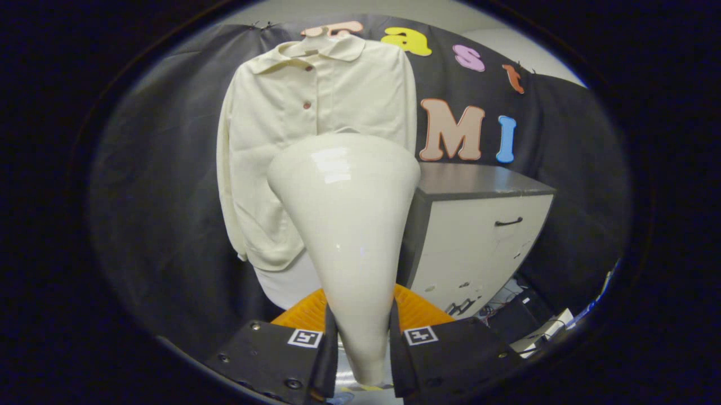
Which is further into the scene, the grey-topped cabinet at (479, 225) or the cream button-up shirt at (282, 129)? the grey-topped cabinet
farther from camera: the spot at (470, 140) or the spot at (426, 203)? the spot at (470, 140)
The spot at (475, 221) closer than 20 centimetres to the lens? no
